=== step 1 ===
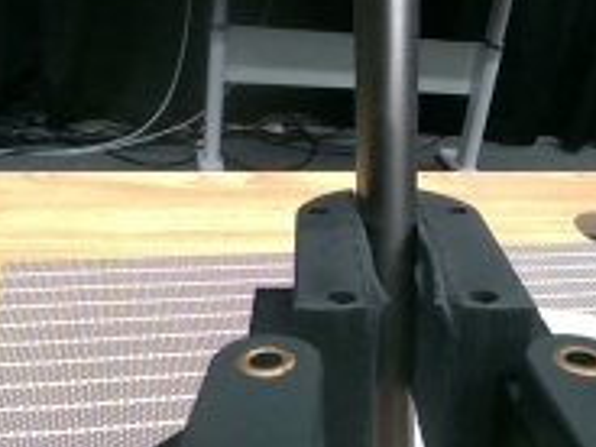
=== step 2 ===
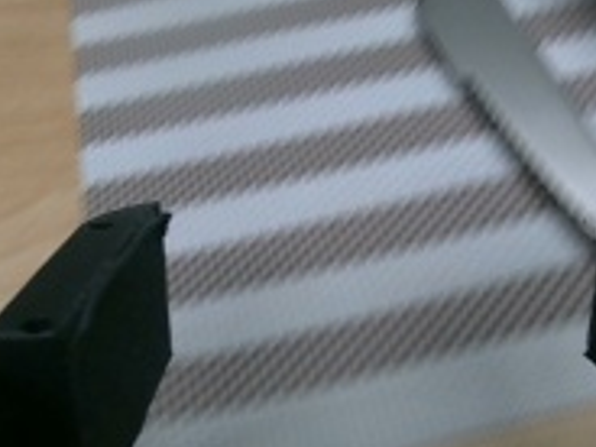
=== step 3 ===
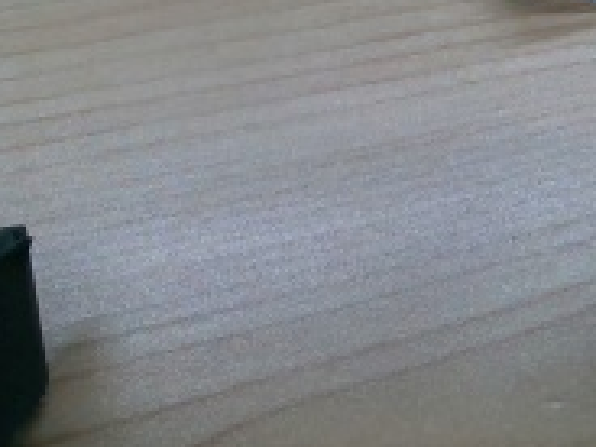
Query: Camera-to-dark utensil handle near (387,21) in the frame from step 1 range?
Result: Estimated at 91 mm.
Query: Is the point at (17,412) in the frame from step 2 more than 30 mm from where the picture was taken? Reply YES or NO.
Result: YES.
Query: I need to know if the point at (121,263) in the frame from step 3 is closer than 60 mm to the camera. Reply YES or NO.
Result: NO.
